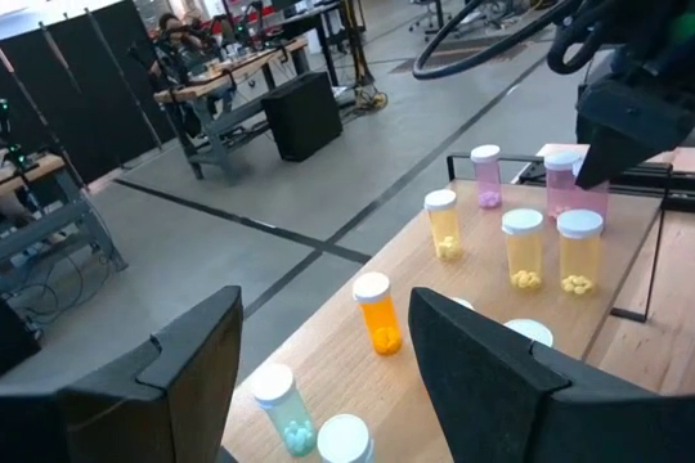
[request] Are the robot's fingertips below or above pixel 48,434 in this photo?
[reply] above
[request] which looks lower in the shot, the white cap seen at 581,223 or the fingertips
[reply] the fingertips
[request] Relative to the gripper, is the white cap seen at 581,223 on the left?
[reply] no
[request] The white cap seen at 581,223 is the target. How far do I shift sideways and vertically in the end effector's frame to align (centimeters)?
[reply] 18.0cm to the right and 3.2cm down
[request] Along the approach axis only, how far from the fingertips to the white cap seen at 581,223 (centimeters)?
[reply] 16.7cm
